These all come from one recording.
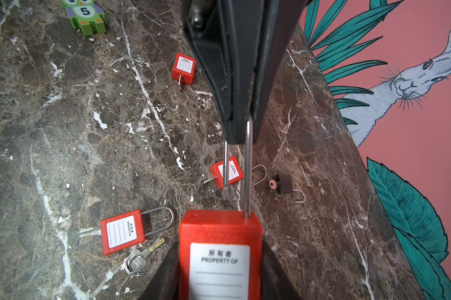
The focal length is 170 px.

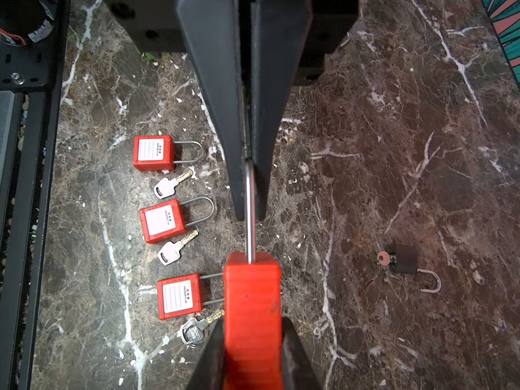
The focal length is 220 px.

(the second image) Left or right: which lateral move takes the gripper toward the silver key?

Left

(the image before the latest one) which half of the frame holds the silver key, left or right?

Left

